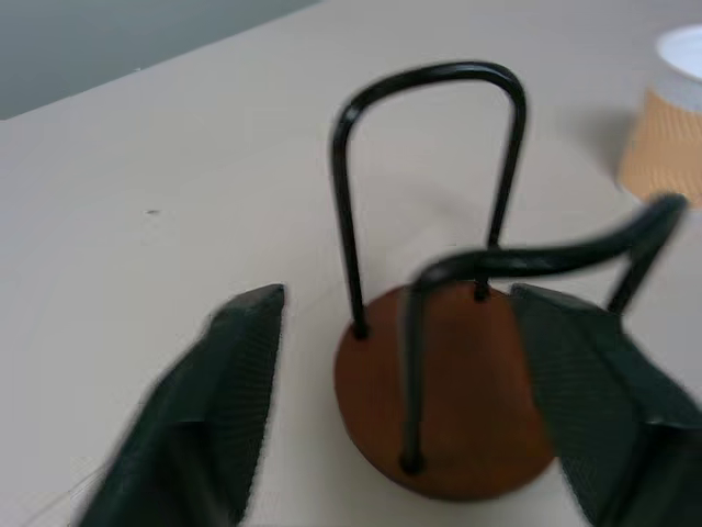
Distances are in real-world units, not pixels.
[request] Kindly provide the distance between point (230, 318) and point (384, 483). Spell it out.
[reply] twelve centimetres
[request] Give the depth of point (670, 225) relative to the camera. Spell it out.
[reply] eight centimetres
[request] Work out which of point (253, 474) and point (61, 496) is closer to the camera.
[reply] point (253, 474)
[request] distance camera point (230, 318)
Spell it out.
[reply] eight centimetres
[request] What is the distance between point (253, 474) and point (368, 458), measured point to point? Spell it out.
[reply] ten centimetres
